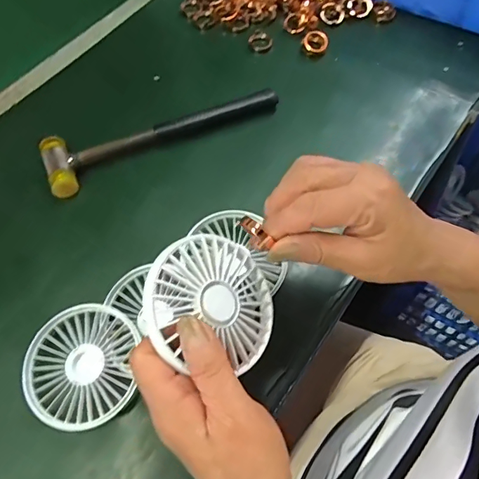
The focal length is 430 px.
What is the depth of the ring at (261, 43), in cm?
50.8
